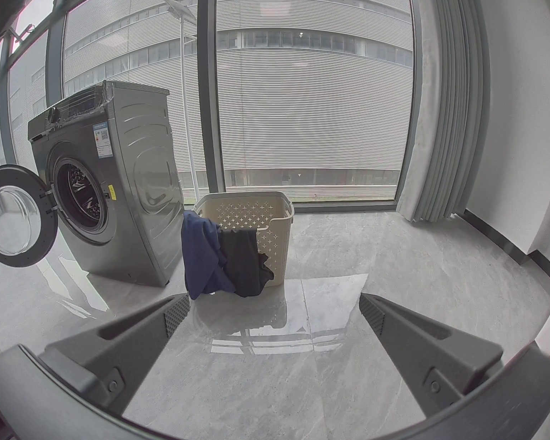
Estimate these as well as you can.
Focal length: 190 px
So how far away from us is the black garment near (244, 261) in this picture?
roughly 62.7cm

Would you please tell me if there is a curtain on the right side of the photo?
Yes, a grey curtain hangs on the right side.

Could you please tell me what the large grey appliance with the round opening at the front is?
A washing machine.

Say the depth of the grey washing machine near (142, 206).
roughly 58.4cm

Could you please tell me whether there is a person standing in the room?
No, there isn't.

